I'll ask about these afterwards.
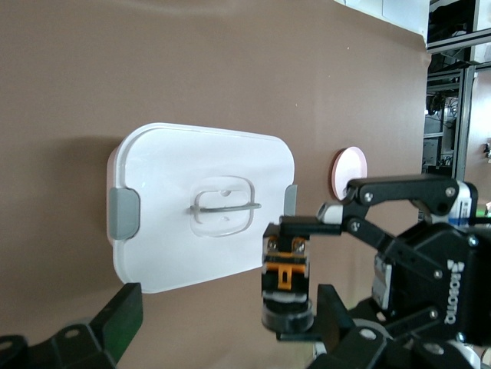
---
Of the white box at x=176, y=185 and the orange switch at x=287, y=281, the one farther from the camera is the white box.
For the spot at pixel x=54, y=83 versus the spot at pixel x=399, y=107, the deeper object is the spot at pixel x=399, y=107.
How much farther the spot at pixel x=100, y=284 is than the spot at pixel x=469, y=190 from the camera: 12.9in.
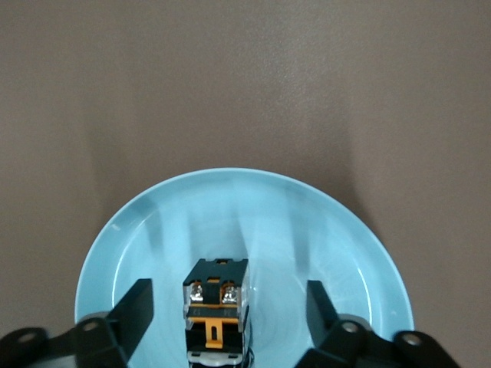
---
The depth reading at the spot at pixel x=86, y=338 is 4.0in.
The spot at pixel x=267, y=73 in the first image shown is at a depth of 27.5in.
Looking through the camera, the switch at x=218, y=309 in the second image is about 5.7in away.
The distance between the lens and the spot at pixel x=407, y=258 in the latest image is 6.5in.
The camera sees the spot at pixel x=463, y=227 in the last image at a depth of 6.3in.
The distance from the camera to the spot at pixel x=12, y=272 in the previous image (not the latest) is 17.0in.
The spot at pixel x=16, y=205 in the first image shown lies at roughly 16.8in from the camera.
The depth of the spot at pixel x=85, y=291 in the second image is 6.7in.
